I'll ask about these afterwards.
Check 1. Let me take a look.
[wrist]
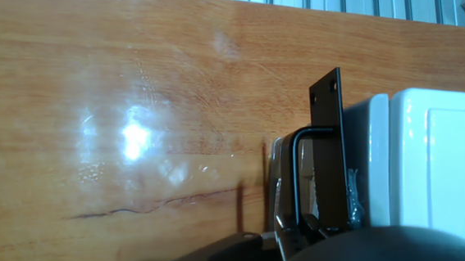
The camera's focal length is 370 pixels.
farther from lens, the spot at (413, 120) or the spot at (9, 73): The spot at (9, 73).
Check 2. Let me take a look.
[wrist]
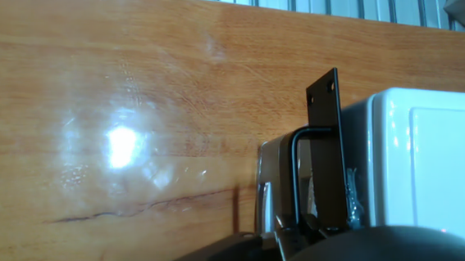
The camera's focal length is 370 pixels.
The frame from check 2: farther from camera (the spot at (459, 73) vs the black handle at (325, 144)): The spot at (459, 73).
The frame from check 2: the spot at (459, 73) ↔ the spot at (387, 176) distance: 36.6 cm.
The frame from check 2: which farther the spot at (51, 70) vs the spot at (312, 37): The spot at (312, 37).
